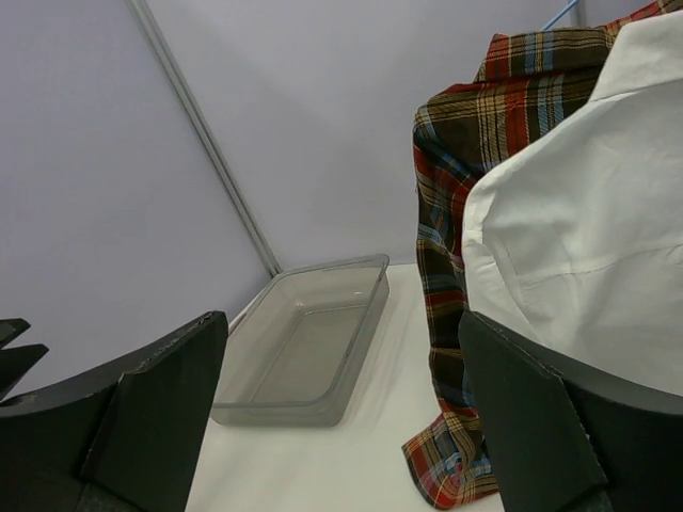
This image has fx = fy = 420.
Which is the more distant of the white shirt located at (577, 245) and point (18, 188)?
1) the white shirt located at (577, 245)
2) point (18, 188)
2) point (18, 188)
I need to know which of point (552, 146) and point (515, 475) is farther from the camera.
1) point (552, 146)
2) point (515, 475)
1) point (552, 146)
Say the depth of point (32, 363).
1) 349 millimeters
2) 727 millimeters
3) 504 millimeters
3) 504 millimeters
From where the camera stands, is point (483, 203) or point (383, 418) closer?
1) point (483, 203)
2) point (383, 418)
1) point (483, 203)
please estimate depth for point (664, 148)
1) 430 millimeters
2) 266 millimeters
2) 266 millimeters
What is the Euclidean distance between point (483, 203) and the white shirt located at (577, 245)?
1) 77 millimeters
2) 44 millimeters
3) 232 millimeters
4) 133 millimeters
1) 77 millimeters
